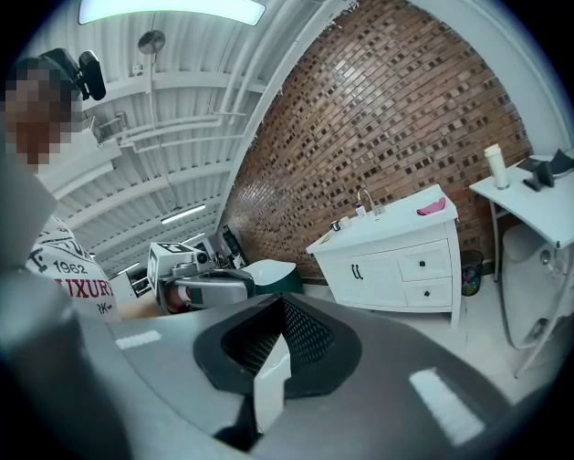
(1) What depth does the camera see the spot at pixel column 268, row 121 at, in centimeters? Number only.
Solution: 162.1
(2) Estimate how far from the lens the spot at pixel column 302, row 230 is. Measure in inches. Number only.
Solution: 77.1
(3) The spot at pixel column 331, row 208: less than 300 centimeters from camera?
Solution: yep
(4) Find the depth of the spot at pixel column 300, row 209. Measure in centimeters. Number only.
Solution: 182.7
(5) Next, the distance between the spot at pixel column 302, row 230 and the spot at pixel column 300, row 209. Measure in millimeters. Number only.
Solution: 314
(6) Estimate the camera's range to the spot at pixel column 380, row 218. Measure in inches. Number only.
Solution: 36.8
